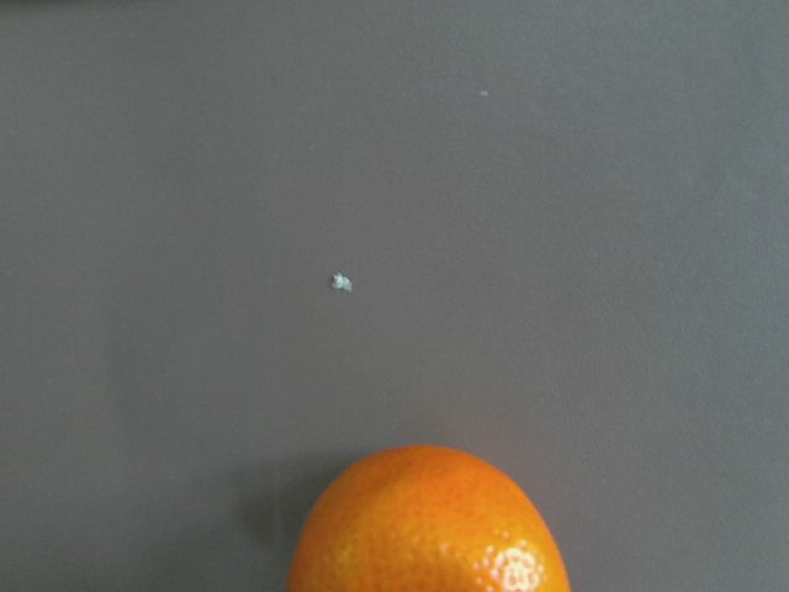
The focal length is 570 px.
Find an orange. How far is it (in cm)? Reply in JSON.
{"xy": [417, 518], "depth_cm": 12.4}
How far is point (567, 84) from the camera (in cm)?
17.3
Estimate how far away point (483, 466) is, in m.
0.144
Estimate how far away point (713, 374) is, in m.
0.169
